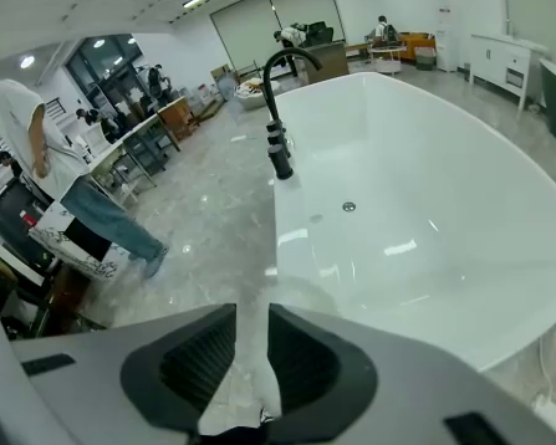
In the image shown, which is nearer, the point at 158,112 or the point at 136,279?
the point at 136,279

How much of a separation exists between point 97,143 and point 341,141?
3091 millimetres

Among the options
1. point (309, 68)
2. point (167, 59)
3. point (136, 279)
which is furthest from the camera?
point (167, 59)

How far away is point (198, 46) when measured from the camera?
3828 millimetres

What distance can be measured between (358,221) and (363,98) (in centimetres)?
84.4

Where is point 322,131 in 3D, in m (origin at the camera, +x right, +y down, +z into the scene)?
(0.319, -0.623, 1.215)

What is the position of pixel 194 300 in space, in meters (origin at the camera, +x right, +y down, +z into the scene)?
(-0.461, 0.447, 0.959)

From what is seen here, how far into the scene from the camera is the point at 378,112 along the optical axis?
0.992 m

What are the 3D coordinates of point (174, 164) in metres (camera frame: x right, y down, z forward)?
(-1.569, -0.892, 2.540)

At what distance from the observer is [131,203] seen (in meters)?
2.141

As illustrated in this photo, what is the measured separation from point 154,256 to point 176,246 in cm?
17.6

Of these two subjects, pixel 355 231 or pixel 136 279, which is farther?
pixel 136 279

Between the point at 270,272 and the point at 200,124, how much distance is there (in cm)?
407.1

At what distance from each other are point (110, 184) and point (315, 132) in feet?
9.423

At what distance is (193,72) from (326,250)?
249.71 inches

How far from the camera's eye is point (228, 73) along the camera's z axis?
4304mm

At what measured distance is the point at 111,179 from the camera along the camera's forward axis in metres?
2.086

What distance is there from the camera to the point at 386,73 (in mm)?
2518

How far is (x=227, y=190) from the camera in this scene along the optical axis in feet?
5.170

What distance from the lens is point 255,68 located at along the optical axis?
4559mm

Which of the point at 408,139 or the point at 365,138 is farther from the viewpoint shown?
the point at 365,138

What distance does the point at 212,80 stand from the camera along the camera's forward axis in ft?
14.991

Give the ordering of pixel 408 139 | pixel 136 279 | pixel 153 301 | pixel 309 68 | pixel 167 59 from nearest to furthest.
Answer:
pixel 408 139 < pixel 153 301 < pixel 136 279 < pixel 309 68 < pixel 167 59
